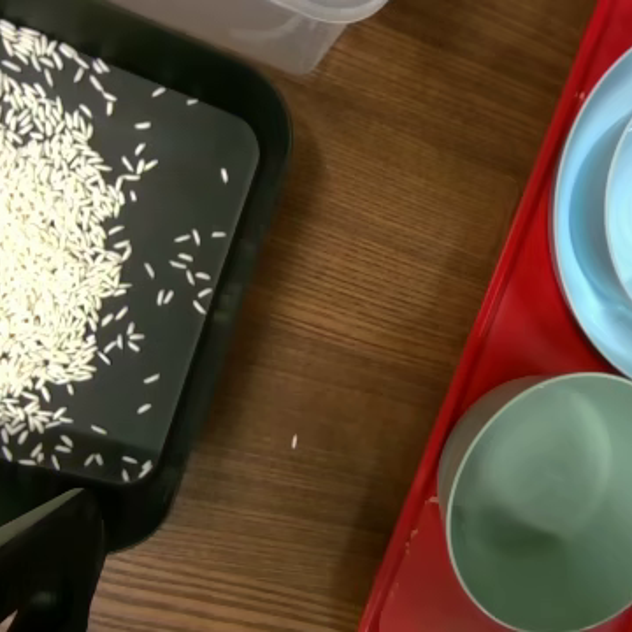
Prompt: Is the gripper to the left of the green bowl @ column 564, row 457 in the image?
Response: Yes

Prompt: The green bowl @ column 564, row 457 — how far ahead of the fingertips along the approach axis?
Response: About 16.1 centimeters

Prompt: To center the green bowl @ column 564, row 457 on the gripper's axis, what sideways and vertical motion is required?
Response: 9.3 centimeters to the right, 12.1 centimeters down

